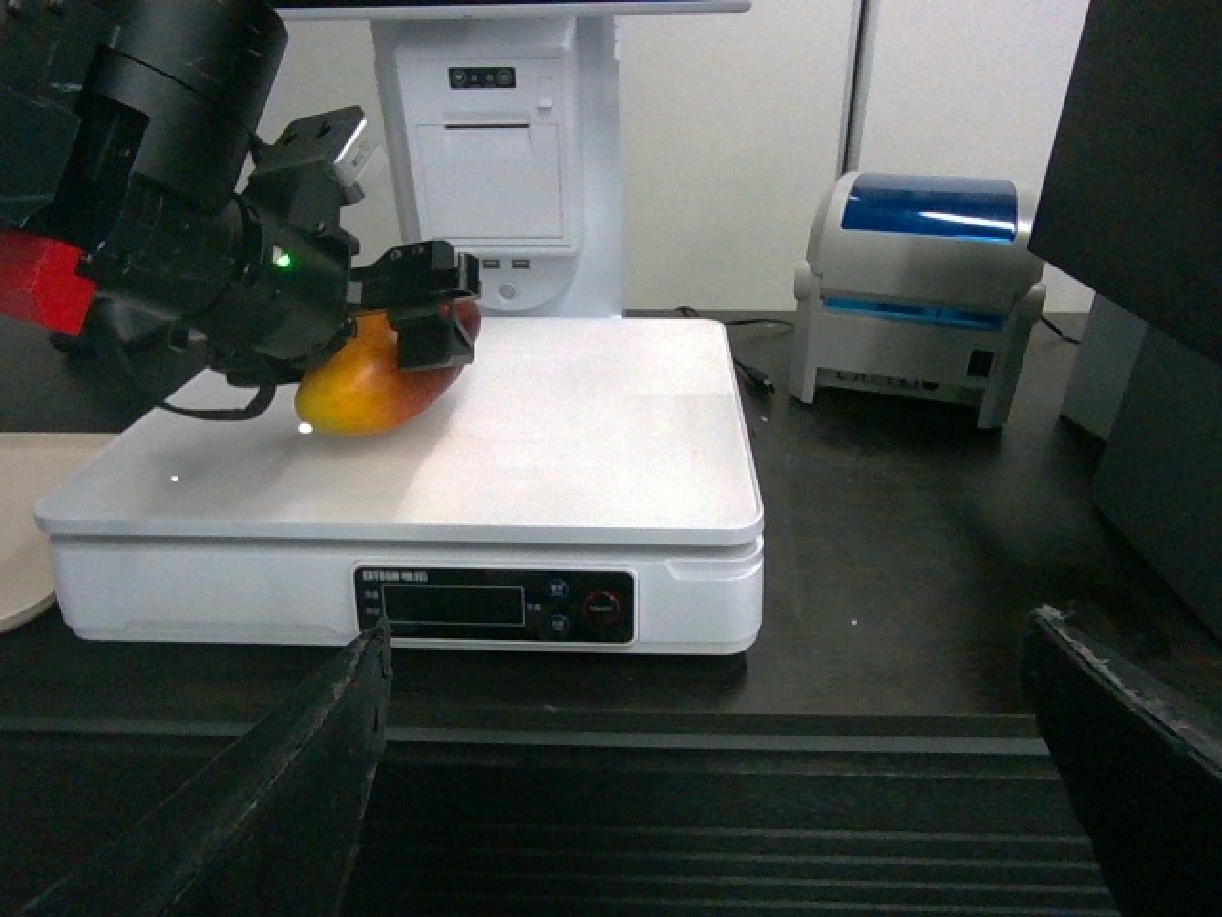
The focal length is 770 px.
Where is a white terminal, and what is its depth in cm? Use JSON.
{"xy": [497, 172], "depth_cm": 57.8}
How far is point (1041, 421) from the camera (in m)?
0.637
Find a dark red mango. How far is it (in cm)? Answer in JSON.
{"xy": [365, 394], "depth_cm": 37.9}
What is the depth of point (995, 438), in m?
0.612
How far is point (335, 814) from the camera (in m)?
0.083
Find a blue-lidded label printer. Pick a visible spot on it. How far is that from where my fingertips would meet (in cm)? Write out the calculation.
Where the fingertips would meet: at (692, 650), depth ≈ 10.1 cm
Blue-lidded label printer: at (917, 289), depth ≈ 58.5 cm
Ahead = object depth - fingertip depth = 58.5 - 10.1 = 48.4 cm
Right of the fingertips ≈ 21.5 cm
Down from the fingertips ≈ -16.6 cm
Total distance = √(ahead² + right² + down²) = √(48.4² + 21.5² + (-16.6)²) = 55.5 cm
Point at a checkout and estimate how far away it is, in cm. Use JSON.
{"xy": [900, 554], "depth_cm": 48.3}
